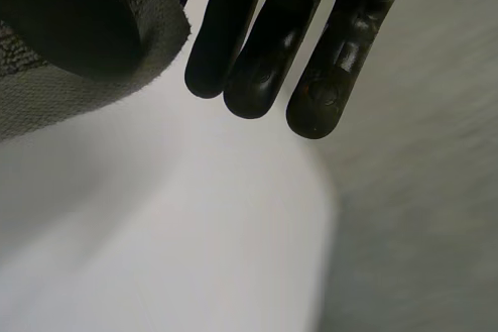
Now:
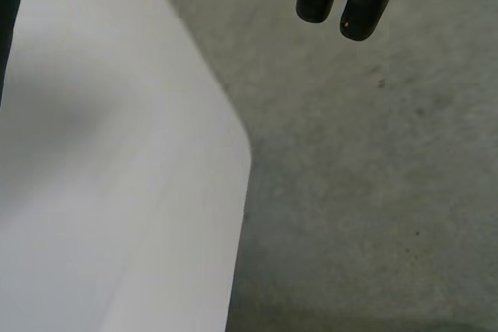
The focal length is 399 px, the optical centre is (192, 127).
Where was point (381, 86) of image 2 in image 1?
[486, 145]
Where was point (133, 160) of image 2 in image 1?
[223, 201]
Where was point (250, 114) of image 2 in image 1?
[337, 166]
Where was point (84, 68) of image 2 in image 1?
[185, 113]
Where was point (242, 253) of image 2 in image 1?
[322, 312]
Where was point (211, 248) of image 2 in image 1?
[293, 298]
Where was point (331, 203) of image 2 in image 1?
[425, 268]
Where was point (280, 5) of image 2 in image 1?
[373, 59]
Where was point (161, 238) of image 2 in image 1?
[246, 280]
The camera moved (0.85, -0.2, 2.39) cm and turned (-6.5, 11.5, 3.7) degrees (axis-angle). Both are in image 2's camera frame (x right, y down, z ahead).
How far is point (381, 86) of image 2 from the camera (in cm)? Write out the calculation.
Match in image 1: (486, 145)
Lens distortion: small
Corrected for the turn = (486, 145) rotated by (6.5, -11.5, -3.7) degrees = (377, 86)
Shift in x = 377 - 381 = -4 px, too small to triangulate
Depth ≈ 57.5 cm
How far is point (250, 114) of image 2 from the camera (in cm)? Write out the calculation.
Match in image 1: (337, 166)
Lens distortion: small
Corrected for the turn = (337, 166) rotated by (6.5, -11.5, -3.7) degrees = (252, 113)
Shift in x = 252 - 250 = 2 px, too small to triangulate
Depth ≈ 64.4 cm
